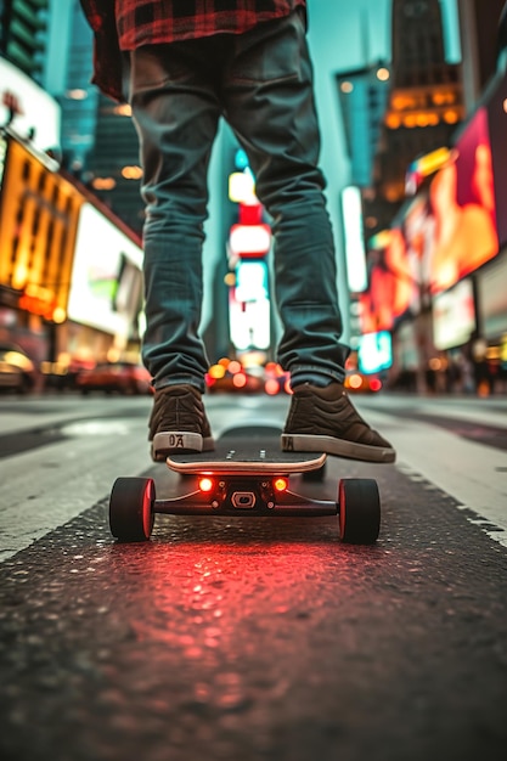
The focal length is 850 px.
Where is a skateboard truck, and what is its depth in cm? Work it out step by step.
Position in the image: (246, 502)
Edges: (110, 502), (379, 505)
Size in the image = sqrt((379 - 110)^2 + (505 - 502)^2) = 269 px
Physical size ≈ 39.6 cm
Depth = focal length * physical size / size in the image = 850 * 39.6 / 269 = 125.1 cm
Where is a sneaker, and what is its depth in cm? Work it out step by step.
Position in the image: (331, 426)
Edges: (291, 406), (395, 457)
Size in the image = sqrt((395 - 291)^2 + (457 - 406)^2) = 116 px
Physical size ≈ 20.5 cm
Depth = focal length * physical size / size in the image = 850 * 20.5 / 116 = 150.2 cm
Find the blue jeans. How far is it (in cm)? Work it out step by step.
Position in the image: (282, 187)
Edges: (220, 34), (293, 384)
Size in the image = sqrt((293 - 220)^2 + (384 - 34)^2) = 358 px
Physical size ≈ 68.8 cm
Depth = focal length * physical size / size in the image = 850 * 68.8 / 358 = 163.4 cm
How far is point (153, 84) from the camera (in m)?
1.635
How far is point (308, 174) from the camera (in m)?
1.677
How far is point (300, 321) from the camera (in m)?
1.614
